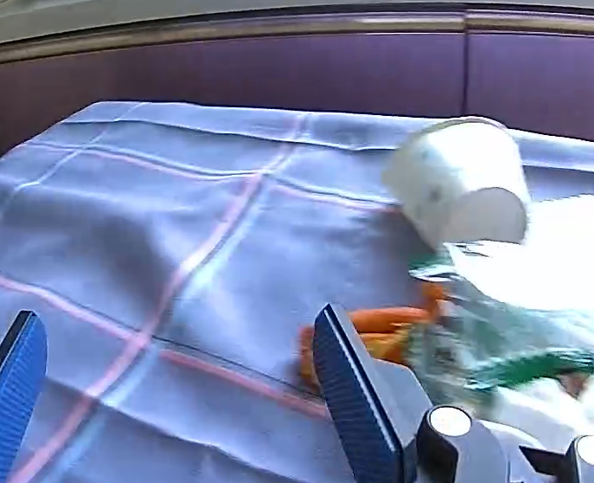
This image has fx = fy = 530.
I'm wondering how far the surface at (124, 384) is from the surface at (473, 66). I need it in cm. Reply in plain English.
Around 57.1 centimeters, point to point.

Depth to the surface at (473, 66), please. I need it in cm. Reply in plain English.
Somewhere near 62.2 centimeters.

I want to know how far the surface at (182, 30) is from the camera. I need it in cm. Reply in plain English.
It's roughly 62.7 centimeters from the lens.

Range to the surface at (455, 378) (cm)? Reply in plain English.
I'd estimate 16.3 centimeters.

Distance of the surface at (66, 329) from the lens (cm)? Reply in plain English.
Its depth is about 25.5 centimeters.

